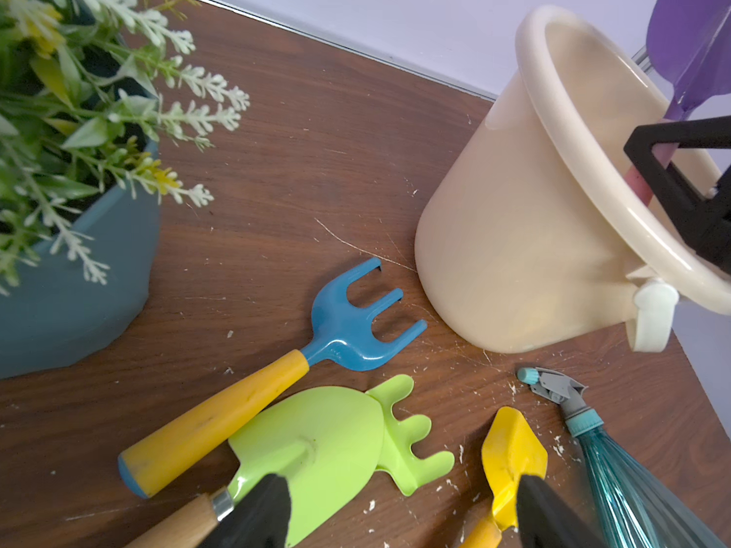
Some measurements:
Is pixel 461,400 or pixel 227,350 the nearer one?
pixel 227,350

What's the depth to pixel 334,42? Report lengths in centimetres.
approx. 43.0 cm

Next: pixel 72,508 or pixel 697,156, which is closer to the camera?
pixel 72,508

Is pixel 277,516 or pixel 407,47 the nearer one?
pixel 277,516

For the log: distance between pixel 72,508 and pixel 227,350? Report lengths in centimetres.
approx. 9.7 cm

